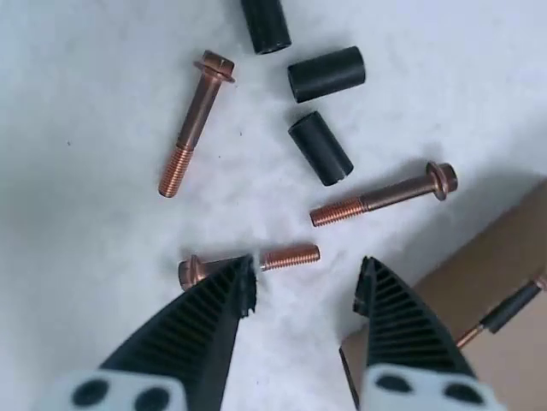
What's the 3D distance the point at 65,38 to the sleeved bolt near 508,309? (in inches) 9.9 in
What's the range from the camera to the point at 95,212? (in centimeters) 21.0 cm
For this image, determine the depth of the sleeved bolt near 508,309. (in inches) 7.4 in
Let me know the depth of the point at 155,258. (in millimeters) 217 mm
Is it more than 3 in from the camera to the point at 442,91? yes
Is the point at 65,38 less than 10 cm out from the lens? no
